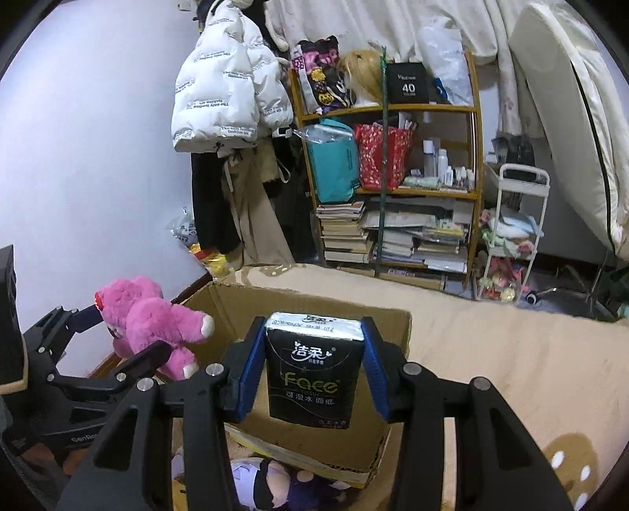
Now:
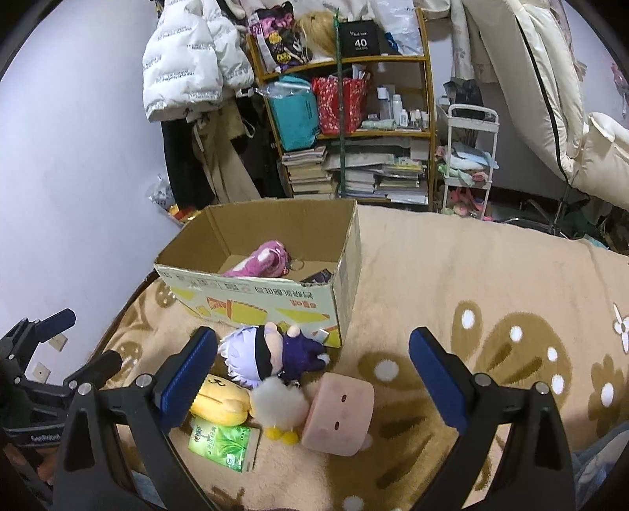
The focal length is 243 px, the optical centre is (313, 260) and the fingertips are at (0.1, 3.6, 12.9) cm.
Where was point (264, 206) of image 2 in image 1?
[290, 297]
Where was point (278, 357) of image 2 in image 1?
[282, 499]
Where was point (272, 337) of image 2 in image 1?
[276, 480]
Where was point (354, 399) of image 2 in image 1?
out of view
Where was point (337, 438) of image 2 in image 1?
out of view
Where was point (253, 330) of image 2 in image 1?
[253, 471]
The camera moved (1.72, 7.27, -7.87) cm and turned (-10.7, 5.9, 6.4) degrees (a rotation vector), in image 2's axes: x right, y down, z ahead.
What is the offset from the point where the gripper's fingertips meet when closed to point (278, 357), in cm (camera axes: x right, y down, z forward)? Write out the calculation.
Same point in image 1: (282, 499)
Lens distortion: too large to triangulate
Depth ≈ 24.1 cm
Right of the camera ≈ -3.7 cm
Down from the camera ≈ 10.3 cm
Offset = (right, down, depth) − fingertips = (-3.7, 10.3, 24.1) − (0.1, 3.6, 12.9) = (-3.8, 6.7, 11.2) cm
Between the fingers? no
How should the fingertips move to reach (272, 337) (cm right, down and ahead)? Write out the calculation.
Same point in image 1: (276, 480)
Lens distortion: too large to triangulate
Depth ≈ 24.4 cm
Right of the camera ≈ -4.3 cm
Down from the camera ≈ 8.0 cm
Offset = (right, down, depth) − fingertips = (-4.3, 8.0, 24.4) − (0.1, 3.6, 12.9) = (-4.4, 4.4, 11.5) cm
Between the fingers? no
